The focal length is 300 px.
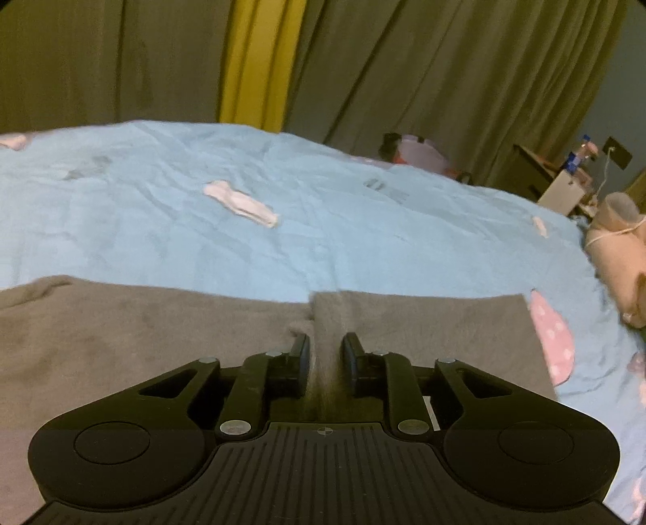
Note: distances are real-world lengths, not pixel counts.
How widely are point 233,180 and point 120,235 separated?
14.2 cm

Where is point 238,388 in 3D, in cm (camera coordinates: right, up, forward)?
(-2.4, -3.4, 7.7)

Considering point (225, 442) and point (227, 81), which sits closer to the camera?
point (225, 442)

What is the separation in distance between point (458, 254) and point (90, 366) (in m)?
0.374

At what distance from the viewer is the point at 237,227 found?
0.877ft

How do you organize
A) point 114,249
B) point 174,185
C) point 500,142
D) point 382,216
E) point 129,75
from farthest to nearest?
point 500,142 → point 129,75 → point 382,216 → point 174,185 → point 114,249

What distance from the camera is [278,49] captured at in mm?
806

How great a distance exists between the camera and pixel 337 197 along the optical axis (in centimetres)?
35.3

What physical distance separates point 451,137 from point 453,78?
0.285 m

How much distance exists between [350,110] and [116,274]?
3.749 feet

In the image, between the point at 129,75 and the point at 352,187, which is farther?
the point at 129,75

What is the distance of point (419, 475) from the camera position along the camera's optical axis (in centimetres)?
4.6

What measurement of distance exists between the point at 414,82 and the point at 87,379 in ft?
4.308

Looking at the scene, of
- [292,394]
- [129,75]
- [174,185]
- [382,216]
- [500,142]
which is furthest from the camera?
[500,142]

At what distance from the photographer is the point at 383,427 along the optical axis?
6.3 cm

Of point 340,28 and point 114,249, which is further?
point 340,28

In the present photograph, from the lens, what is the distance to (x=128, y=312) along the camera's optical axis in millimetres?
154

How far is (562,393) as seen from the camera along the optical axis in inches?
9.43

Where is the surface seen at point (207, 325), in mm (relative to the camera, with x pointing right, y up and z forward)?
(-71, -34, 168)

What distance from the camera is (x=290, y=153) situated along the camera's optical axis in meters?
0.405

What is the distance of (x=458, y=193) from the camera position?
0.472m

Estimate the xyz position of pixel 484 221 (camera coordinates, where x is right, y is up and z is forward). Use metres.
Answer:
(0.246, 0.071, 0.422)
